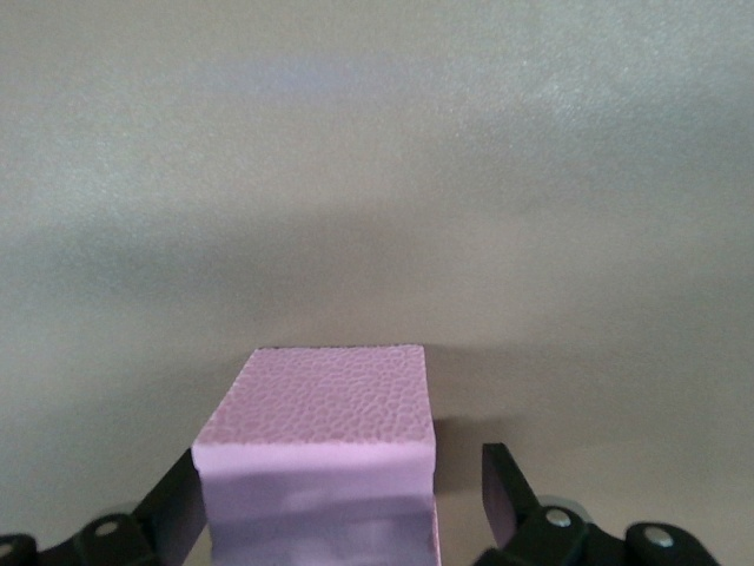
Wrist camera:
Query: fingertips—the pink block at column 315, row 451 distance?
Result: About 5.9 cm.
